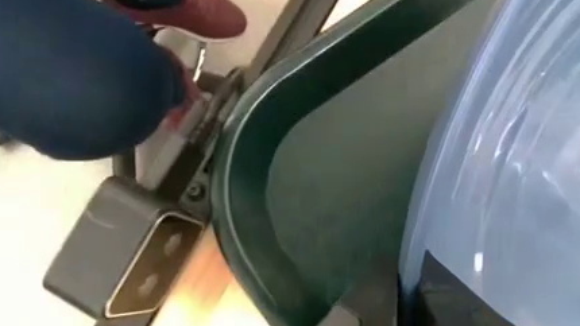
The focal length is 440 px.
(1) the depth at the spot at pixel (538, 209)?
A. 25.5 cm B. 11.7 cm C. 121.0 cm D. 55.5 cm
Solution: B
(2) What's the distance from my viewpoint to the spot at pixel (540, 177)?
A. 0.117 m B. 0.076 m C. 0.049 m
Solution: A
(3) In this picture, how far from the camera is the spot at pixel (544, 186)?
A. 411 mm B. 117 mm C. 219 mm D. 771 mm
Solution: B
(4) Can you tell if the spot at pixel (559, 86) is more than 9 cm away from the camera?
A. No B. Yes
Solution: B
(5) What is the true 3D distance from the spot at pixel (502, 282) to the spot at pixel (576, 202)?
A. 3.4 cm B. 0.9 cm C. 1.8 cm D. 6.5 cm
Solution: A
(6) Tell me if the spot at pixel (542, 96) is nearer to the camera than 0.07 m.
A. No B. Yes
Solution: A
